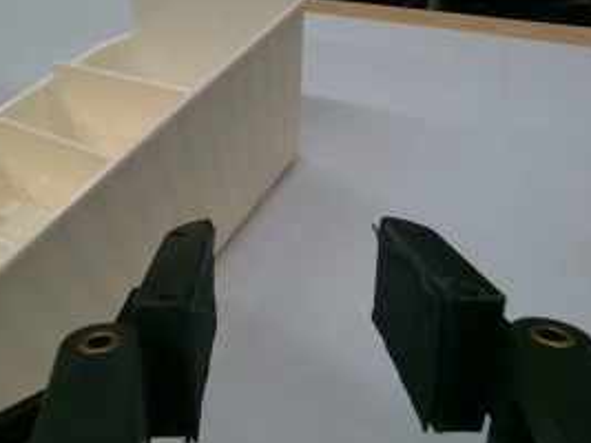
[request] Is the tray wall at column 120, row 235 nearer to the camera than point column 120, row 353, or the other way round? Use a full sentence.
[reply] Between point column 120, row 353 and the tray wall at column 120, row 235, the one closer to the camera is point column 120, row 353.
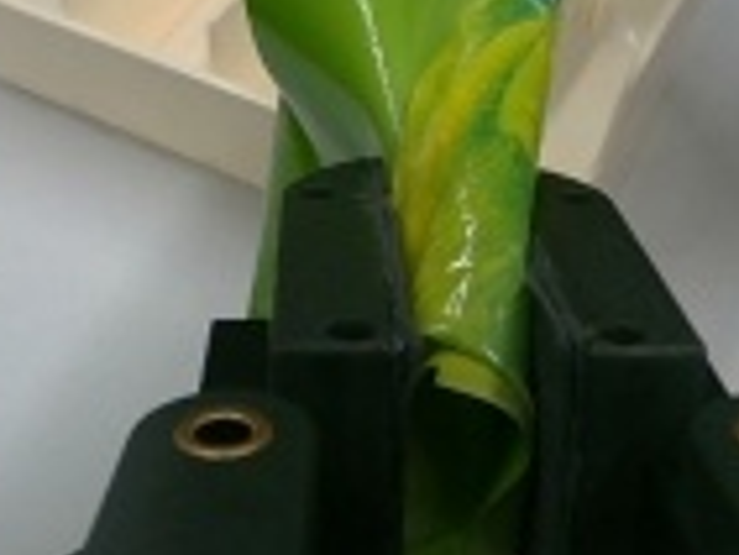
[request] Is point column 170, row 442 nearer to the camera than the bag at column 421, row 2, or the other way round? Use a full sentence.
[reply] Between the bag at column 421, row 2 and point column 170, row 442, the one closer to the camera is point column 170, row 442.
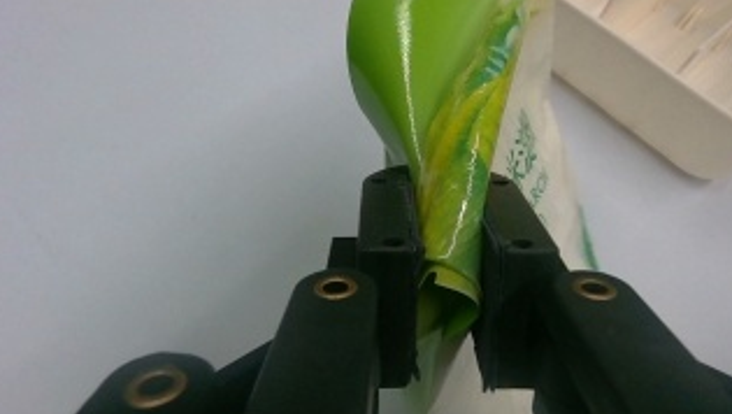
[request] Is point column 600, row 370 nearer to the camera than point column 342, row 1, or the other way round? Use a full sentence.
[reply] Between point column 342, row 1 and point column 600, row 370, the one closer to the camera is point column 600, row 370.
